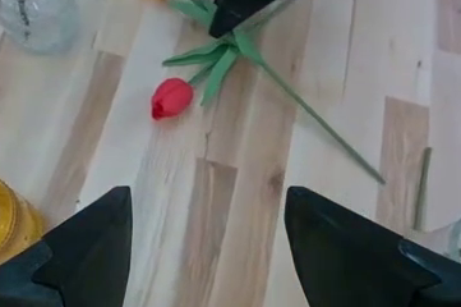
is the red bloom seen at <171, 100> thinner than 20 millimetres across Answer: No.
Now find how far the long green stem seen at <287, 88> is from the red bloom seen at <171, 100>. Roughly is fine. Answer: 128 millimetres.
